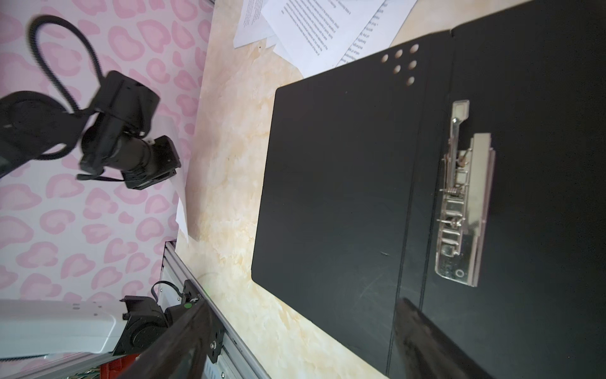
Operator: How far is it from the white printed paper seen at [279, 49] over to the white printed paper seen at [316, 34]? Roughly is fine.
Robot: About 84 millimeters
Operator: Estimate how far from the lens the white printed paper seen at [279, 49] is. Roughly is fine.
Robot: About 364 millimeters
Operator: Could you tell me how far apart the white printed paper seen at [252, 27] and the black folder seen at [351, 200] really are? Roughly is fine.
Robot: About 404 millimeters
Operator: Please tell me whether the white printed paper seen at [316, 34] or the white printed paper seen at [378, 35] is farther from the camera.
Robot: The white printed paper seen at [316, 34]
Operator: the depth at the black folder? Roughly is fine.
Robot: About 243 millimeters
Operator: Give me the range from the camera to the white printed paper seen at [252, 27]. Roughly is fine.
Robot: About 431 millimeters
